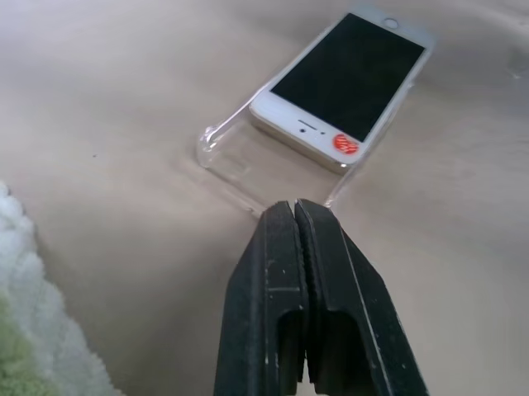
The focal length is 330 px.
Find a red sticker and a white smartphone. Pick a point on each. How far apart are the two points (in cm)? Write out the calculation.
Red sticker: pixel (344, 144), depth ≈ 13.2 cm
White smartphone: pixel (331, 101), depth ≈ 14.6 cm
Gap across the image ≈ 2.2 cm
Depth gap = 14.6 - 13.2 = 1.4 cm
Total distance = sqrt(gap across the image^2 + depth gap^2) = sqrt(2.2^2 + 1.4^2) = 2.6 cm
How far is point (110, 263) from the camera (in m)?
0.10
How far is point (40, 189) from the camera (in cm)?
10.5
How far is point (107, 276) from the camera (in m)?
0.09
